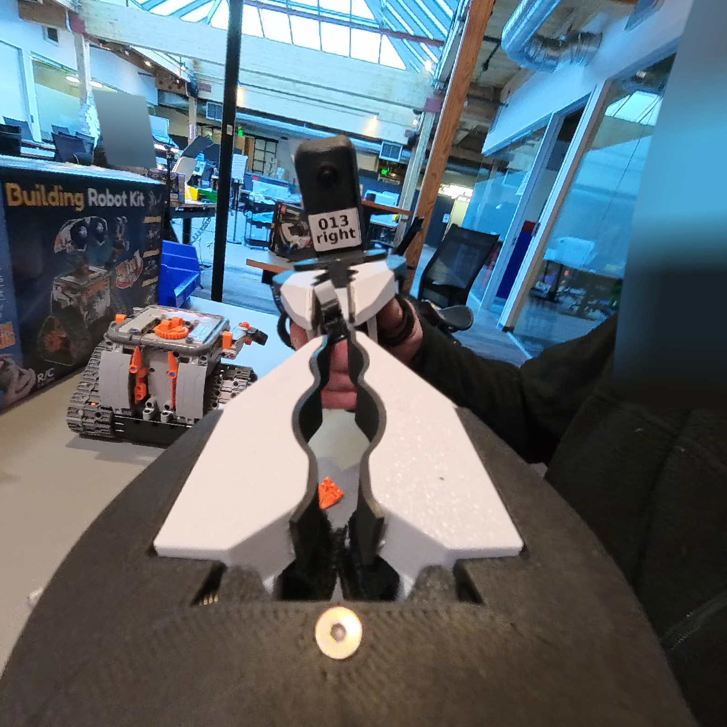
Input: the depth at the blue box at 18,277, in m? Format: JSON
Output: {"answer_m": 0.328}
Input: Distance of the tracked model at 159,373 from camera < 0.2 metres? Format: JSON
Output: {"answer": false}
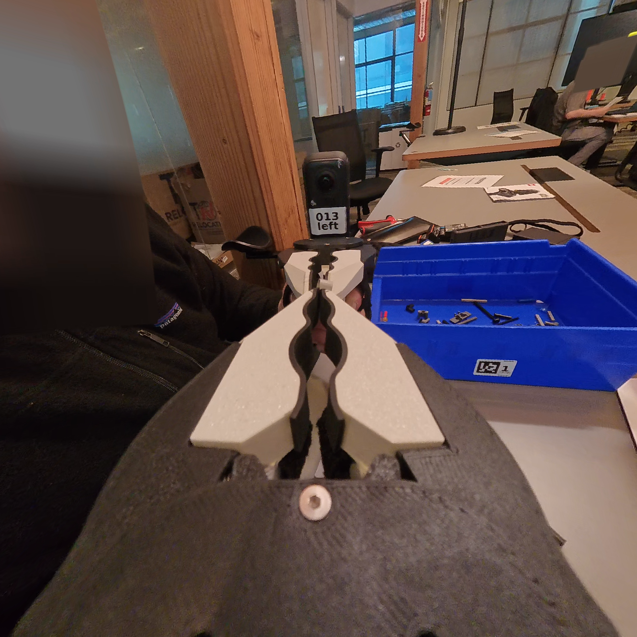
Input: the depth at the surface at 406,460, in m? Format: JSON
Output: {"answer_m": 0.060}
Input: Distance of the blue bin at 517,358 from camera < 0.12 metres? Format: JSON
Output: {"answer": false}
